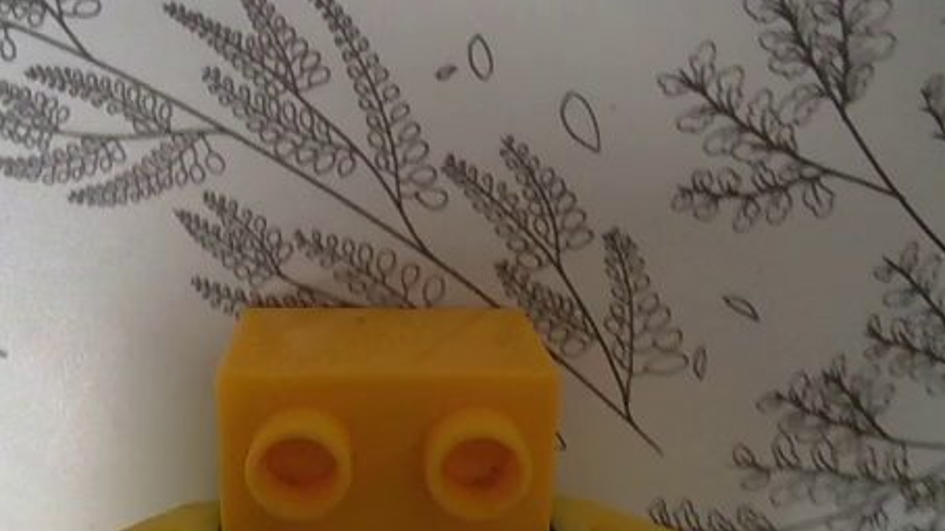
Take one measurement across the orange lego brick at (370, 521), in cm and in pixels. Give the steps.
Physical size ≈ 3.2 cm
Edge pixels: (221, 521), (550, 521)
Apparent size = 550 - 221 = 329 px
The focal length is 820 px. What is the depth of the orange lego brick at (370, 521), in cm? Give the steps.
Distance from the camera = focal length × physical size / apparent size = 820 × 3.2 / 329 = 8.0 cm
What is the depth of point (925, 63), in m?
0.088
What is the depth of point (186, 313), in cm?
9.3
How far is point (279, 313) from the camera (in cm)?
9.0
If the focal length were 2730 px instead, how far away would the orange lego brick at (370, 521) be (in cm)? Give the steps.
Distance from the camera = focal length × physical size / apparent size = 2730 × 3.2 / 329 = 26.6 cm
